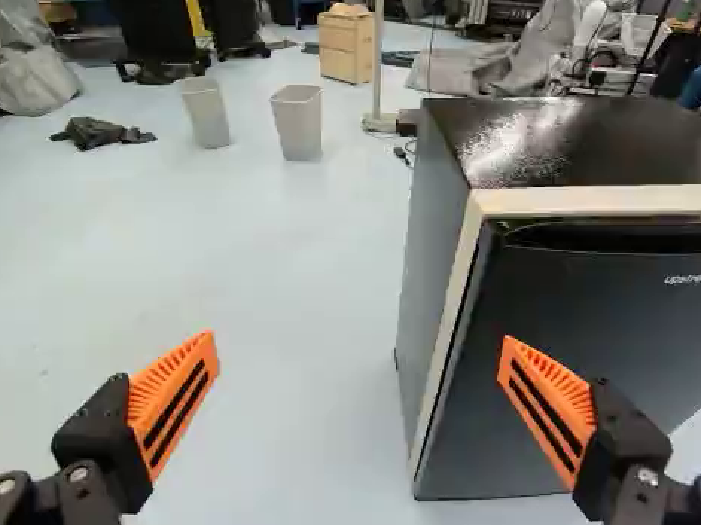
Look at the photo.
Prompt: So how far away from us is the point near (x=98, y=133) in this picture? Roughly is fine.
Response: Approx. 2.4 m.

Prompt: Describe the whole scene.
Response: Two orange gripper fingers reach into view above a pale floor, with a dark mini fridge on the right. Farther back are two light grey bins, a crumpled dark item on the floor and a small wooden cabinet with drawers. Assorted equipment and grey coverings clutter the far side of the room.

Prompt: The wooden drawer cabinet near (x=346, y=42) or the fridge near (x=615, y=354): which one is nearer the camera?
Response: The fridge.

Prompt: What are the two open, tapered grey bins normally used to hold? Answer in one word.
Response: Trash

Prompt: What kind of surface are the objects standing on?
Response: A smooth, pale indoor floor

Prompt: What's the distance from my viewpoint to the spot at pixel (x=542, y=323)? Roughly is fine.
Response: Approx. 0.4 m.

Prompt: Give the depth of the spot at pixel (x=484, y=18) relative to the camera. Roughly is fine.
Response: Approx. 4.9 m.

